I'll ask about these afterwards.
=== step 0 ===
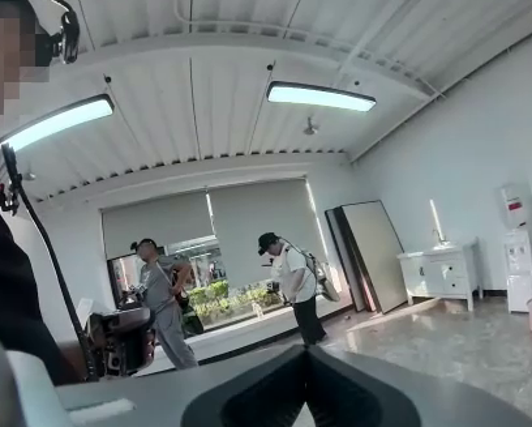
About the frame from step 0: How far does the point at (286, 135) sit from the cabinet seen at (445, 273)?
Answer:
Approximately 9.9 ft
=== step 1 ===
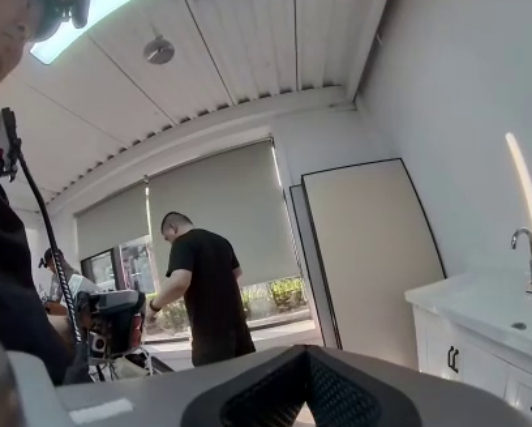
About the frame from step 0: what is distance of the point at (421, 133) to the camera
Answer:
Approximately 7.8 ft
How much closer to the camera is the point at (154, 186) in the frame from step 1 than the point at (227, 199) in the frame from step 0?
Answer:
2.4 ft
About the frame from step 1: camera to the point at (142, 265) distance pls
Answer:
Approximately 8.5 ft
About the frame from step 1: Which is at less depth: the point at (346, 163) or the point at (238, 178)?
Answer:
The point at (346, 163)
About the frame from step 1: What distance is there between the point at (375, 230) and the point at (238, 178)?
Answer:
Approximately 5.5 ft
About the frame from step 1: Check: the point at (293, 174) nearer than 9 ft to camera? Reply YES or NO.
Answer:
YES
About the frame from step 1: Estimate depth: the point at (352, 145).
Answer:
Approximately 6.8 ft
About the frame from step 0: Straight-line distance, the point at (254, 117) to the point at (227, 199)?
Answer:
Approximately 4.7 ft
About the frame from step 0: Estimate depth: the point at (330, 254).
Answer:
Approximately 11.1 ft
